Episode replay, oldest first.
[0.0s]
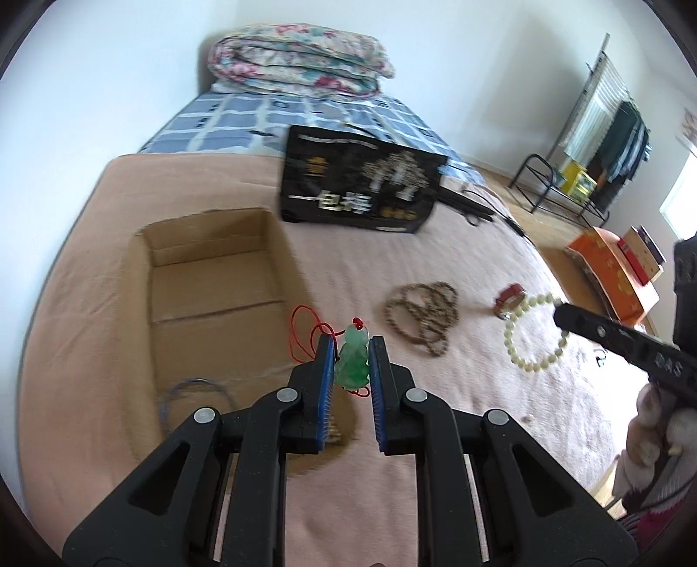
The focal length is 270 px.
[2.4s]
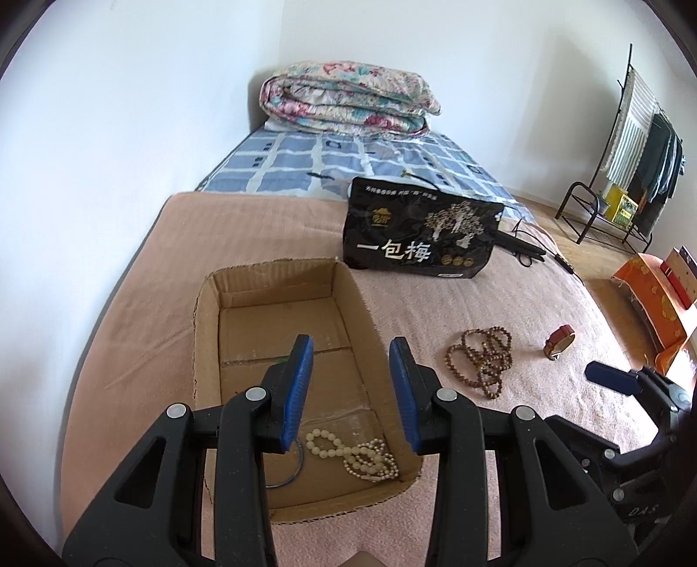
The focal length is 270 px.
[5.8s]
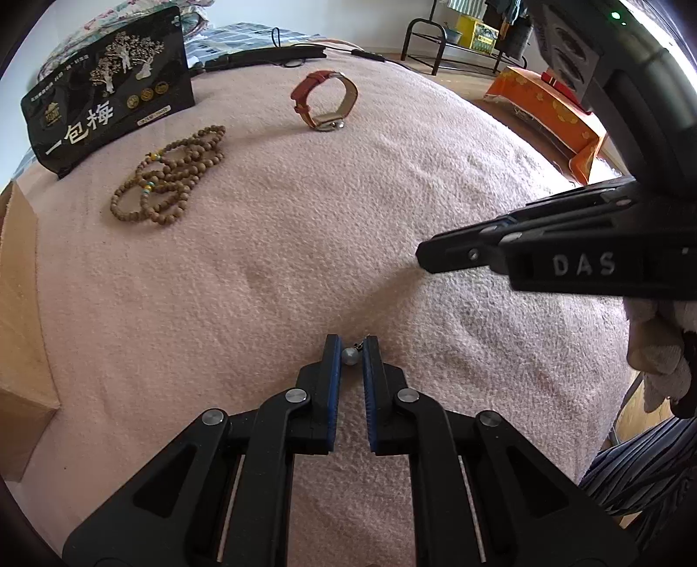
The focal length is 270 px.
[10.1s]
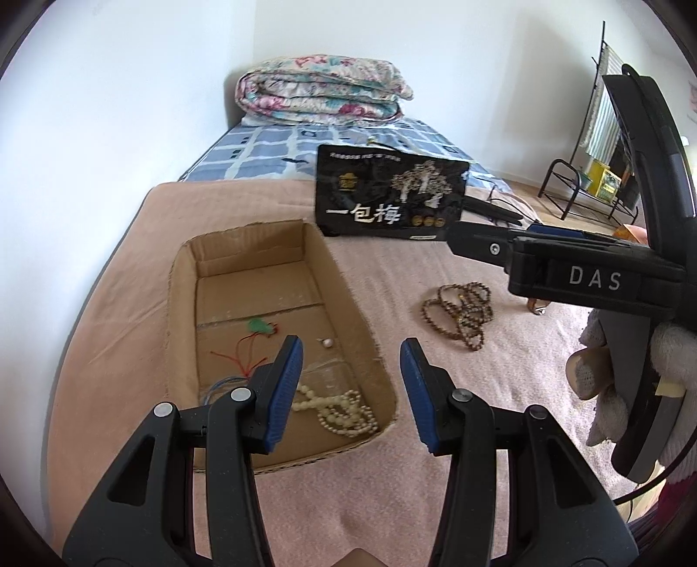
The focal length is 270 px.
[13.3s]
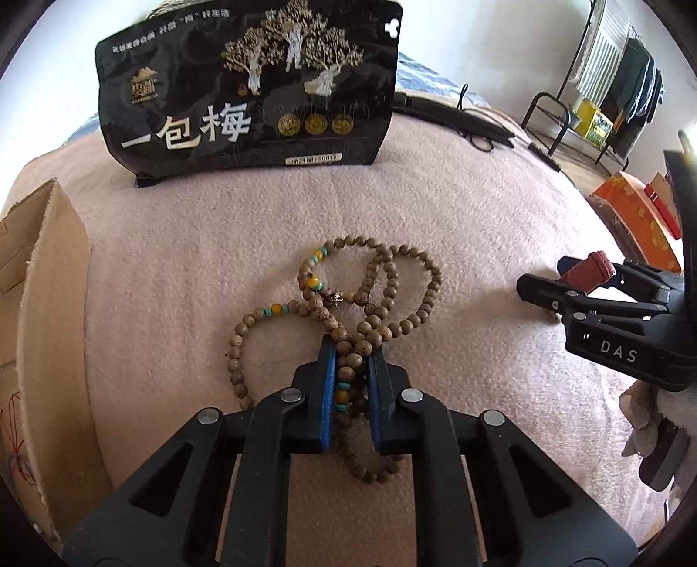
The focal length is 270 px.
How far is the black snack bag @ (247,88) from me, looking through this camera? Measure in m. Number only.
0.146
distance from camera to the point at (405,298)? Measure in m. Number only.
0.147
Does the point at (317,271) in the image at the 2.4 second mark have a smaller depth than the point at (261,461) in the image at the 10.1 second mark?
No
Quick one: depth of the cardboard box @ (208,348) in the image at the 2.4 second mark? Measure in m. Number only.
0.247
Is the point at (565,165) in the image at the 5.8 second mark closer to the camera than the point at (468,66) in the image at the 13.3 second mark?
Yes
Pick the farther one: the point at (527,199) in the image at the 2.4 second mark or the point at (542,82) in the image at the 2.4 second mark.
point at (527,199) in the image at the 2.4 second mark
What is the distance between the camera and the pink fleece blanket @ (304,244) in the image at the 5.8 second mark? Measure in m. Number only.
0.154
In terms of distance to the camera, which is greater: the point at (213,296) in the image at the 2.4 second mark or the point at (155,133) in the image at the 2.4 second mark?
point at (155,133) in the image at the 2.4 second mark
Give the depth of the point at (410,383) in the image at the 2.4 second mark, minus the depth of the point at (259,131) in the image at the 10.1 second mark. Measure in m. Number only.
-0.826
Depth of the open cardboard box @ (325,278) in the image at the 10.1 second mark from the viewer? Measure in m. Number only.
0.306
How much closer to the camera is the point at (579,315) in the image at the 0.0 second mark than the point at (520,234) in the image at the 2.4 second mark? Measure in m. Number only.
0.452
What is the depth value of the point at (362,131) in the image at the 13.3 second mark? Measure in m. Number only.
0.188
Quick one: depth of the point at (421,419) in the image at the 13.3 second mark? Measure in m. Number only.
0.066
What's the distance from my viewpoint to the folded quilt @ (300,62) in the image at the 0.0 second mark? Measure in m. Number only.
0.788
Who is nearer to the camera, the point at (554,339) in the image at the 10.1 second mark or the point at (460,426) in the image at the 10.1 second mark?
point at (460,426) in the image at the 10.1 second mark
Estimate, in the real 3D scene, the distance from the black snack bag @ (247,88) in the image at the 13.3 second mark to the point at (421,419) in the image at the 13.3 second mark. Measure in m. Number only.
0.211
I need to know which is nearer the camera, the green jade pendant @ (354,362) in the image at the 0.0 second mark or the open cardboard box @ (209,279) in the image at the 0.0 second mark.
green jade pendant
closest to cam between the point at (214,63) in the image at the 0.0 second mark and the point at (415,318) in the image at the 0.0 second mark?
point at (415,318) in the image at the 0.0 second mark
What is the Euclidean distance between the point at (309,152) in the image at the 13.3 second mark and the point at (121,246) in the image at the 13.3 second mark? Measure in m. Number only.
0.161
